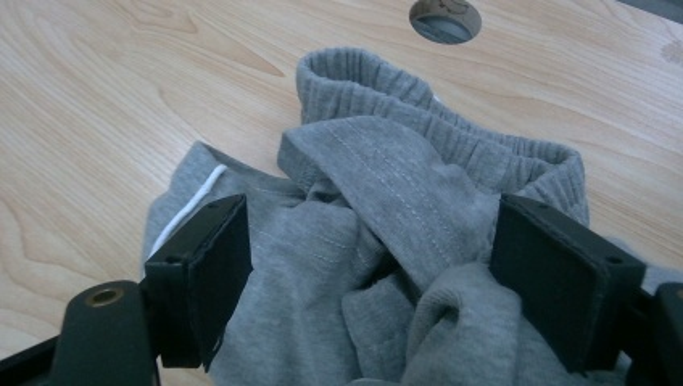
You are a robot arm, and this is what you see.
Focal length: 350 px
Say the depth of pixel x=210, y=23. (in inches)

9.3 inches

Tell me the distance from the viewpoint to pixel x=616, y=68. (in inches)

8.8 inches

depth from camera for pixel x=521, y=126
(in inches)

8.0 inches

Depth check: is pixel x=153, y=105 in front of pixel x=231, y=336 from the camera's point of view? Return a boolean.

False

What's the distance to pixel x=116, y=108 from the camera position, in inches?

8.1 inches

What depth would a depth sensor at the camera report for pixel x=273, y=74, in inches?

8.6 inches

